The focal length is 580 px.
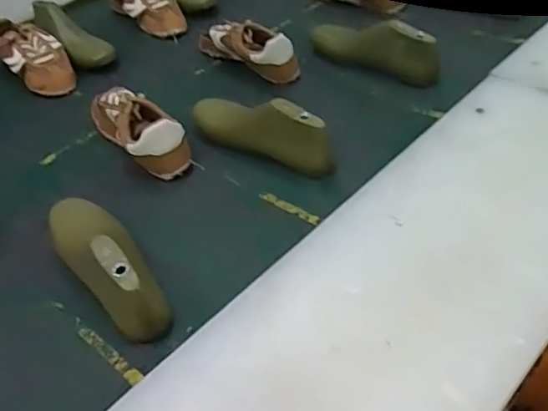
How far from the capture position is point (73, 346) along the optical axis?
1.950 feet

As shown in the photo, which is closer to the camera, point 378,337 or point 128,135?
point 378,337

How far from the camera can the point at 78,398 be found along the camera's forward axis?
54.7 centimetres

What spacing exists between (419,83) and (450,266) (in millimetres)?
405

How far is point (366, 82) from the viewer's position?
91.9cm

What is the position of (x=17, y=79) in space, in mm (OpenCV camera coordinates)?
(-452, -221, 1013)

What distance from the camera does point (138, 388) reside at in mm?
492

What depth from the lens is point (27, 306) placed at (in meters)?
0.639

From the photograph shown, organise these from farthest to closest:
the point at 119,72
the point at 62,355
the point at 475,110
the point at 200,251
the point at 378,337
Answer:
the point at 119,72 → the point at 475,110 → the point at 200,251 → the point at 62,355 → the point at 378,337

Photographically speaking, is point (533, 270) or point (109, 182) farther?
point (109, 182)

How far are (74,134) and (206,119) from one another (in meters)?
0.225

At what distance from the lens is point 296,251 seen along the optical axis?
0.593 m

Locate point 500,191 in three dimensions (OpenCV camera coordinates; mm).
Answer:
(252, -15, 640)

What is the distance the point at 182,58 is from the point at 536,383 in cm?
79.2

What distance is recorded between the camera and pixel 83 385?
55.6 centimetres

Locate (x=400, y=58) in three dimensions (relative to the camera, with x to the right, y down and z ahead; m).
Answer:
(0.193, -0.224, 0.879)

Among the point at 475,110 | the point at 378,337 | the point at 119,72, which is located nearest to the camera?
the point at 378,337

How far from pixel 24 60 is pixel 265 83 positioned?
0.422 metres

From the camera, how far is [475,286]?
54.7 cm

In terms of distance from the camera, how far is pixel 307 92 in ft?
2.975

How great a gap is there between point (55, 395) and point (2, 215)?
284mm

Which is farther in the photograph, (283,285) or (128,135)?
(128,135)

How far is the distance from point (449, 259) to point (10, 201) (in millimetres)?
556
